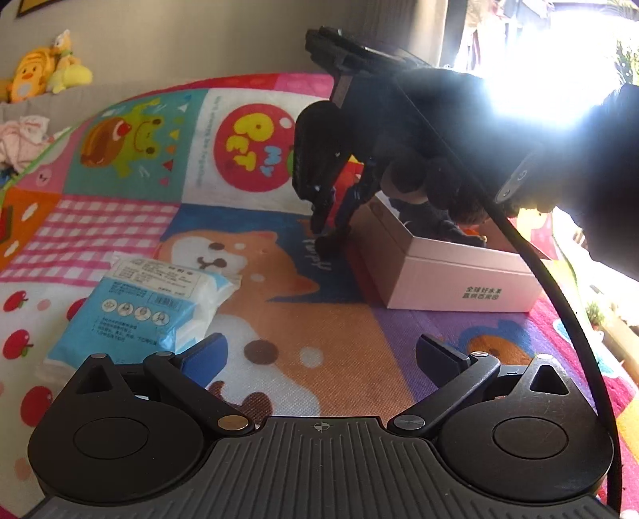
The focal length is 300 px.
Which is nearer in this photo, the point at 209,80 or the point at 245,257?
the point at 245,257

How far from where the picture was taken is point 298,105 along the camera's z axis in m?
0.391

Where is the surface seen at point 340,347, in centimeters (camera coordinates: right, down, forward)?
(1.4, 5.8, 20.2)

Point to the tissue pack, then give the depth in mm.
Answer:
[140,304], 134 mm

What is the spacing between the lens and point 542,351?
0.227 meters

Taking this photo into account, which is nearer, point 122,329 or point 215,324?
point 122,329

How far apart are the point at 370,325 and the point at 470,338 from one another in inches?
3.71

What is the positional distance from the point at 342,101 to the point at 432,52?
64.3cm

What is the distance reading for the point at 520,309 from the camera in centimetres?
27.6

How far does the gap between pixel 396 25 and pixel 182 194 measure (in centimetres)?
69.5

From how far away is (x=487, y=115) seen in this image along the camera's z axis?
12.7cm

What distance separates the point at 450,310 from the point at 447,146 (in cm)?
16.8

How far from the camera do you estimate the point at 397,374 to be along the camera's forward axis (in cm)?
18.7

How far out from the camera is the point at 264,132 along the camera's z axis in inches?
15.00

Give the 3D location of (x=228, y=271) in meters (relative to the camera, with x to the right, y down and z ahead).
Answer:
(-0.081, 0.006, 0.257)

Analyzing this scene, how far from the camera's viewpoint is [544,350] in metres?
0.228

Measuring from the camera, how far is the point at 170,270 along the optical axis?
168 millimetres

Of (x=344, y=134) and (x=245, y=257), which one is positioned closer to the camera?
(x=344, y=134)
